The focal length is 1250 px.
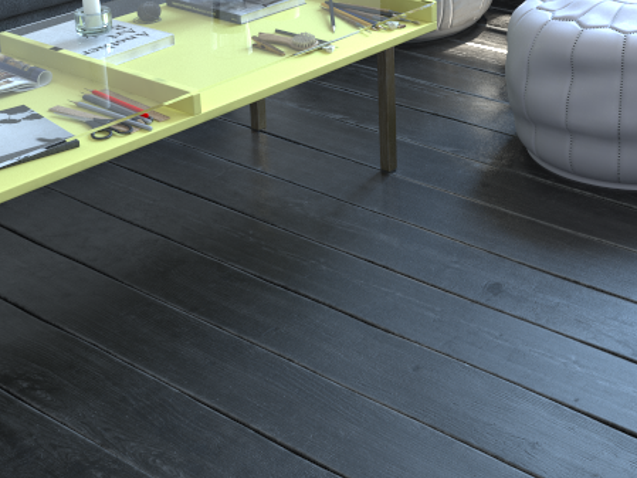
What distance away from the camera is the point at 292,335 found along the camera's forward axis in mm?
2262

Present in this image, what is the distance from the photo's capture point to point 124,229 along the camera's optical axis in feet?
8.76

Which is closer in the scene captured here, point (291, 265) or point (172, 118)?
point (172, 118)

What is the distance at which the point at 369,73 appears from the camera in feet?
11.4

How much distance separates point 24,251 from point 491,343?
99 centimetres

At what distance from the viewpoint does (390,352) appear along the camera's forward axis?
2.19 m

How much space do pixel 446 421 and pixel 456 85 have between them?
1523 millimetres

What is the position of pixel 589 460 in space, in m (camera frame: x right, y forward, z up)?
(0.40, 1.91, -0.33)

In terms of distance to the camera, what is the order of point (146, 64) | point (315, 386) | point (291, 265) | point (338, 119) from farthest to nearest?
point (146, 64) > point (338, 119) > point (291, 265) > point (315, 386)

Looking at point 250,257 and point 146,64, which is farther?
point 146,64

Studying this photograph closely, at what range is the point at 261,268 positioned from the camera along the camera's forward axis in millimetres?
2487

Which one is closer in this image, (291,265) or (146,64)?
(291,265)

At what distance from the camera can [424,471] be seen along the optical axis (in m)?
1.90

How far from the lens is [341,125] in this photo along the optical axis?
3.14 m

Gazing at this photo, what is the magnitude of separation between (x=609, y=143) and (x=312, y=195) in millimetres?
657

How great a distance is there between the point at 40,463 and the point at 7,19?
1677mm

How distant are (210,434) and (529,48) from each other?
3.84 feet

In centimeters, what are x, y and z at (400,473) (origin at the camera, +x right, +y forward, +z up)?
(12, 190, -34)

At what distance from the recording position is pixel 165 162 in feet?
9.77

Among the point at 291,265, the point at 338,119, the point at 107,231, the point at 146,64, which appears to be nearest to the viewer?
the point at 291,265

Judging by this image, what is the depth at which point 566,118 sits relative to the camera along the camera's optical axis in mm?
2669

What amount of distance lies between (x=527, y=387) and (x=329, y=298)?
451 millimetres

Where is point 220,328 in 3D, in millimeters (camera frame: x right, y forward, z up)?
(-173, 2302, -155)
